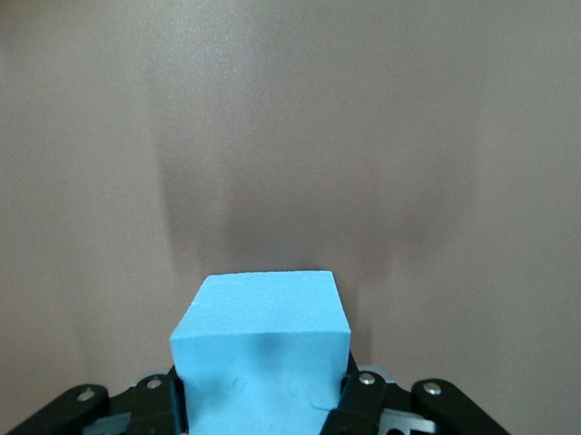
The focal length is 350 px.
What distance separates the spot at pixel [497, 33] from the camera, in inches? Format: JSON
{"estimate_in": 6.0}

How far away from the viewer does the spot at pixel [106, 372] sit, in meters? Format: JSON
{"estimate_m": 0.181}

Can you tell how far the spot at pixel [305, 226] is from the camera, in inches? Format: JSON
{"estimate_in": 6.7}

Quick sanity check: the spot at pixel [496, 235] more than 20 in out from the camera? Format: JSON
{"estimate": false}

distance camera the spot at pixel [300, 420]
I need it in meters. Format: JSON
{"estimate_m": 0.116}

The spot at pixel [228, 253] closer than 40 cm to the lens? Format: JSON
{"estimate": true}

